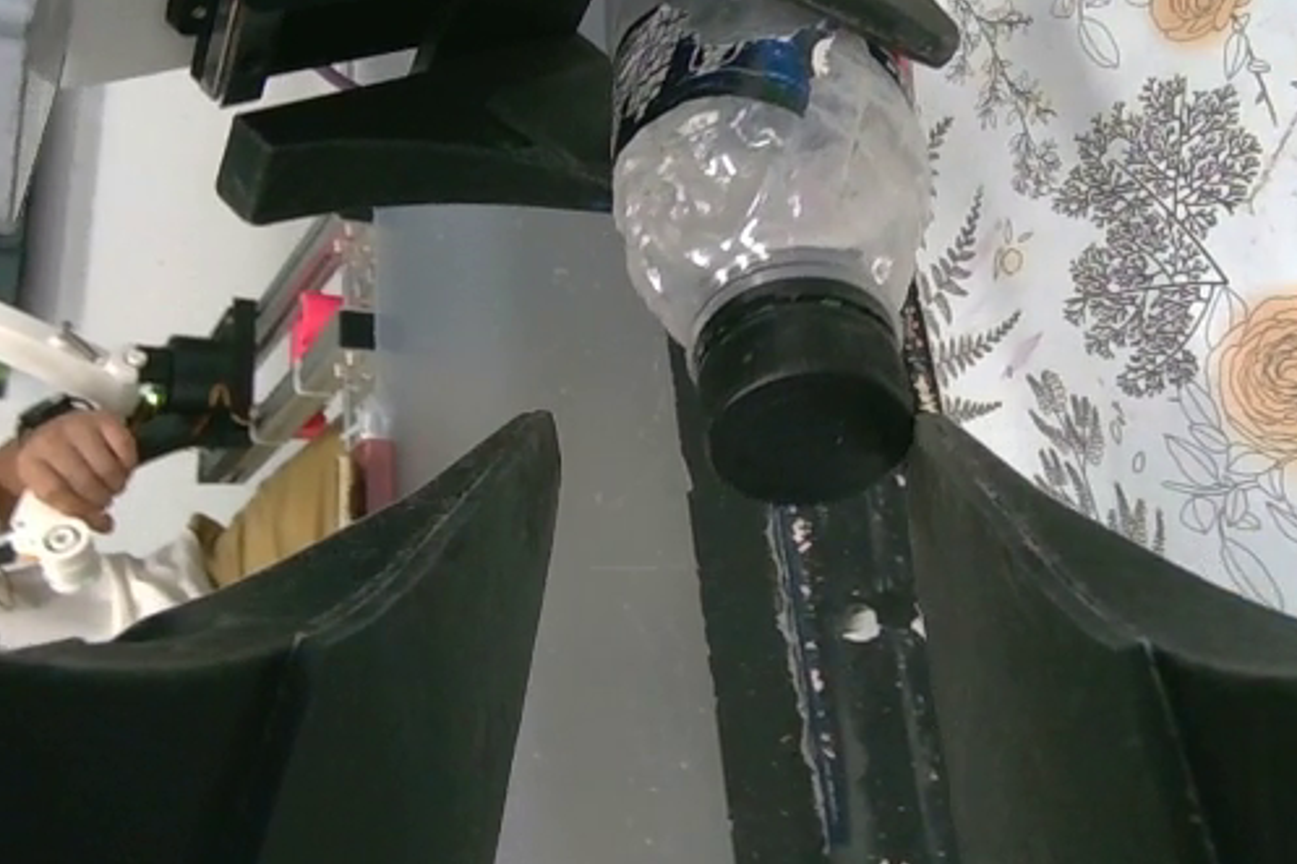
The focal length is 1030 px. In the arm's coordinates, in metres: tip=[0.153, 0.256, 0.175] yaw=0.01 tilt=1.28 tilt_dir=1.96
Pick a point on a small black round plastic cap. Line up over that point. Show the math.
Small black round plastic cap: pixel (802, 379)
Going straight down, the gripper lands at: (1253, 475)
Error right in the image ≈ 0.018 m (measured parallel to the ground, though from here the point appears left of the landing spot)
Error up in the image ≈ 0.006 m
Image right, in the arm's axes = (cos(yaw), sin(yaw)) = (cos(0.01), sin(0.01)) = (1.000, 0.010)
Image up, in the arm's axes = (-sin(yaw), cos(yaw)) = (-0.010, 1.000)
Move = error right · image right + error up · image up = 0.018 · (1.000, 0.010) + 0.006 · (-0.010, 1.000) = (0.018, 0.006) m
Goal = tip + move = (0.153, 0.256) + (0.018, 0.006) = (0.171, 0.262) m
Distance to move = √(0.018² + 0.006²) = 0.019 m
Already lined up (within 0.02 m)? 0.019 < 0.02, so yes
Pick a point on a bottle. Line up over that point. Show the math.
Bottle: pixel (768, 131)
Going straight down, the gripper lands at: (1253, 475)
Error right in the image ≈ 0.005 m (measured parallel to the ground, though from here the point appears left of the landing spot)
Error up in the image ≈ 0.046 m
Image right, in the arm's axes = (cos(yaw), sin(yaw)) = (cos(0.01), sin(0.01)) = (1.000, 0.010)
Image up, in the arm's axes = (-sin(yaw), cos(yaw)) = (-0.010, 1.000)
Move = error right · image right + error up · image up = 0.005 · (1.000, 0.010) + 0.046 · (-0.010, 1.000) = (0.005, 0.046) m
Goal = tip + move = (0.153, 0.256) + (0.005, 0.046) = (0.158, 0.302) m
Distance to move = √(0.005² + 0.046²) = 0.046 m
Already lined up (within 0.02 m)? 0.046 ≥ 0.02, so no
